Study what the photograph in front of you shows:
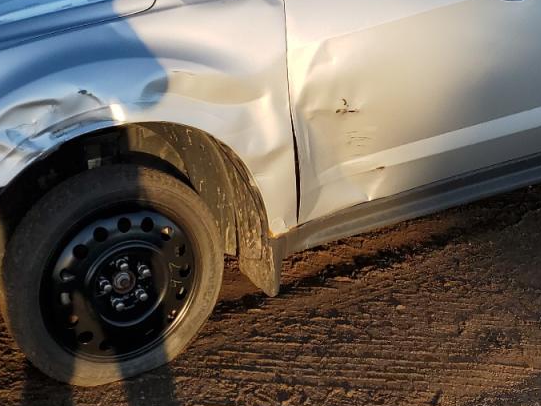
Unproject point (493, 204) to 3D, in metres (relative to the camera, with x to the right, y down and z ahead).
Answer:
(1.12, 0.01, 4.60)

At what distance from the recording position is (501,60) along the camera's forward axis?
3.53 m

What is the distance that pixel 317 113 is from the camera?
3.25 meters

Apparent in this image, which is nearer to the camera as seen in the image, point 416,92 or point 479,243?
point 416,92

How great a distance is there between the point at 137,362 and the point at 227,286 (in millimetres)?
787

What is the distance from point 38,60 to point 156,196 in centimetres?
59

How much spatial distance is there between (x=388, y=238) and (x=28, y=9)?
2.00 metres

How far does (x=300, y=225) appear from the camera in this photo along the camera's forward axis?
11.1 feet

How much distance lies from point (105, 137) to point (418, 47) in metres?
1.18

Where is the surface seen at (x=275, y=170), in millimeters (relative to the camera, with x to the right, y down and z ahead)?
(18, -115, 3221)

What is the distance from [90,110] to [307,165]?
812mm

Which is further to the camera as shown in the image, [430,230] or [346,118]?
[430,230]

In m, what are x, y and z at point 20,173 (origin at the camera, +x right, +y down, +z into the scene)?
(-0.76, -0.09, 2.85)

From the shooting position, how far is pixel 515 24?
3536 millimetres

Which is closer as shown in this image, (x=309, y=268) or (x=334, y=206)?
(x=334, y=206)

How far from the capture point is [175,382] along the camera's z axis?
3.31 metres

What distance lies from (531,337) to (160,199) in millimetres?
1456

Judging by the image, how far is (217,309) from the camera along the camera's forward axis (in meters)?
3.79

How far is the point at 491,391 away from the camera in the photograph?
10.3 ft

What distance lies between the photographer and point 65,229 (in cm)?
297

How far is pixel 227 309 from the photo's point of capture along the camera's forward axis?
12.4 ft
